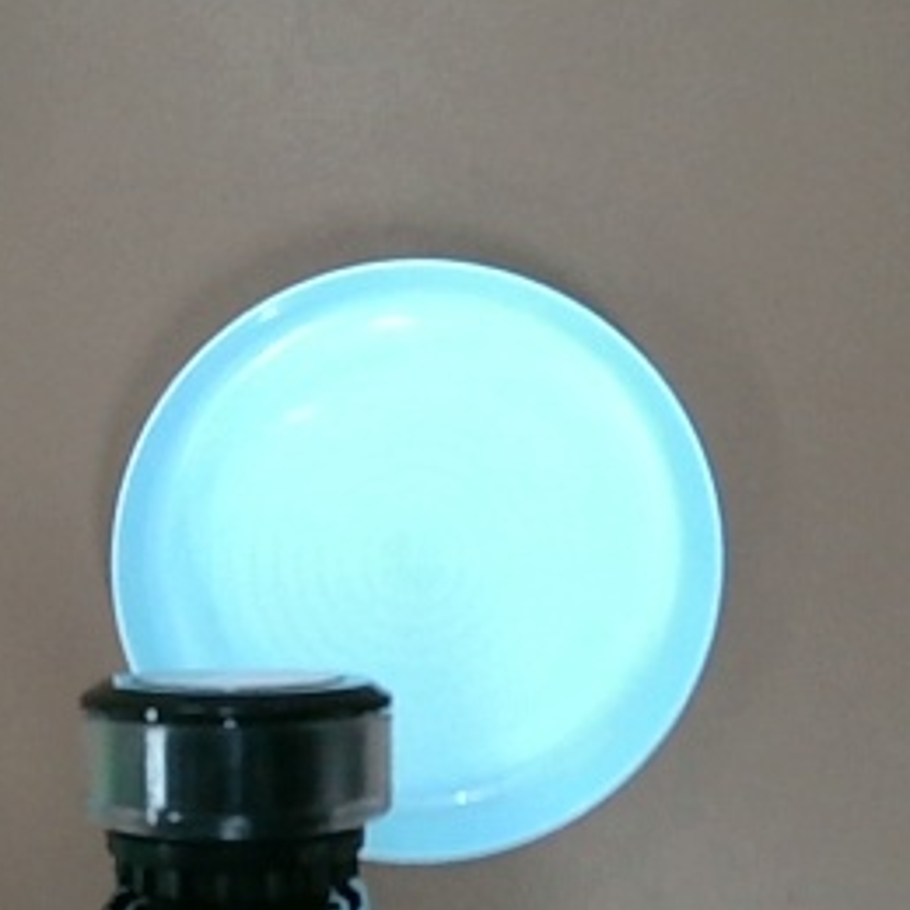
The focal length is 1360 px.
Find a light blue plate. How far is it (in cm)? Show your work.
Pixel: (425, 481)
Edge pixels: (198, 357), (668, 734)
Apparent span = √((668 − 198)² + (734 − 357)²) = 603 px
Physical span ≈ 18.6 cm
Depth = focal length × physical span ÷ apparent span = 1360 × 18.6 ÷ 603 = 42.0 cm
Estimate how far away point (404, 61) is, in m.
0.405
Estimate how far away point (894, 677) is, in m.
0.438
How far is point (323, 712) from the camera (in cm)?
14.7
